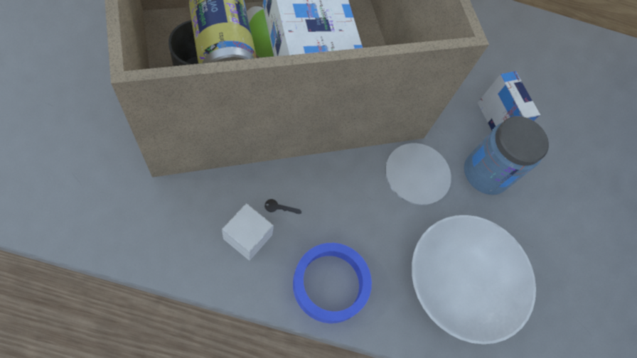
which of the coaster at pixel x=418, y=174 and the point at x=335, y=115 does the camera see from farther away
The coaster at pixel x=418, y=174
How far is the coaster at pixel x=418, y=174 located from the point at x=468, y=268?
Roughly 5.9in
Tell me if the jar at pixel x=221, y=30 is nearer to the camera than 12in.
No
How far is the key at pixel x=276, y=206 from where the picture was taken?
Roughly 26.0in
I need to know: is the point at x=257, y=235 nearer the camera than the point at x=461, y=137 is?
Yes
what is distance of the point at x=478, y=268 to the camera
Roughly 26.1in
camera to the point at x=468, y=268 distance pls
Roughly 26.0in
How far does the camera sit from the point at x=620, y=18?
Roughly 37.6in
